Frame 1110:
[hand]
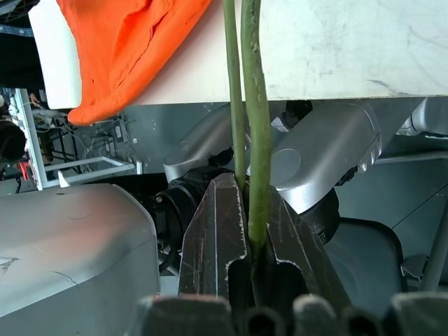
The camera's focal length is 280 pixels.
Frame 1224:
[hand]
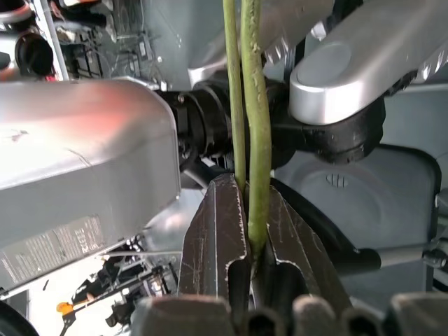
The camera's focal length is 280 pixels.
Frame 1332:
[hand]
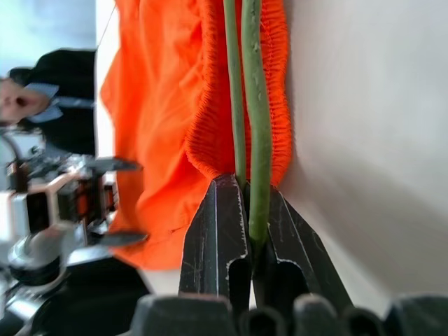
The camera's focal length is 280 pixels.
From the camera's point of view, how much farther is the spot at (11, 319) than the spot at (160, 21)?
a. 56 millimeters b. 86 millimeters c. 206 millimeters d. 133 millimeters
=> d. 133 millimeters
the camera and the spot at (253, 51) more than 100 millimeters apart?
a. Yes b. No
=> b. No
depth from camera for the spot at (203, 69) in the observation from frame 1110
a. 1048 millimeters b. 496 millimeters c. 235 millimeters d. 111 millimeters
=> c. 235 millimeters
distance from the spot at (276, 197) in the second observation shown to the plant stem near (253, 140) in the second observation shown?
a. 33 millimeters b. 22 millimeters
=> b. 22 millimeters
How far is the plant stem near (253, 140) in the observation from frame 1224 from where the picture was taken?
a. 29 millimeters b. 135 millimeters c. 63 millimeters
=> c. 63 millimeters
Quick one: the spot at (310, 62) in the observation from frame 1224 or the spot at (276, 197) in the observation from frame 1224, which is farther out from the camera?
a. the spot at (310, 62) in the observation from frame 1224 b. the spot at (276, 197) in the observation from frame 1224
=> a. the spot at (310, 62) in the observation from frame 1224
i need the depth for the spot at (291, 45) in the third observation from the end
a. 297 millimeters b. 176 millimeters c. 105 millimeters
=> b. 176 millimeters
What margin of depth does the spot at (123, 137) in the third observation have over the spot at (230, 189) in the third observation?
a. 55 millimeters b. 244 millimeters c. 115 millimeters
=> b. 244 millimeters
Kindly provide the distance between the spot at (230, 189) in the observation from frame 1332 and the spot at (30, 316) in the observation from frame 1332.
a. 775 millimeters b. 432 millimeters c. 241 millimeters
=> b. 432 millimeters
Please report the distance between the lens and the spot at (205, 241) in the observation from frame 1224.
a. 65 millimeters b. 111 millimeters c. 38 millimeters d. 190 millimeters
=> a. 65 millimeters
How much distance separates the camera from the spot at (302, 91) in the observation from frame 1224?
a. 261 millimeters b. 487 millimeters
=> a. 261 millimeters
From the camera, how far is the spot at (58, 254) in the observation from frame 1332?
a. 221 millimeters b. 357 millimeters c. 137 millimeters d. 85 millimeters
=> b. 357 millimeters
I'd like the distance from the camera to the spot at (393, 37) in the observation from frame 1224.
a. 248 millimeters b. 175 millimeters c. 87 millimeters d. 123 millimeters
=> a. 248 millimeters
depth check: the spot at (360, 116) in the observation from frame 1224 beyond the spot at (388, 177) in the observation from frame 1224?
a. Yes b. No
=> b. No
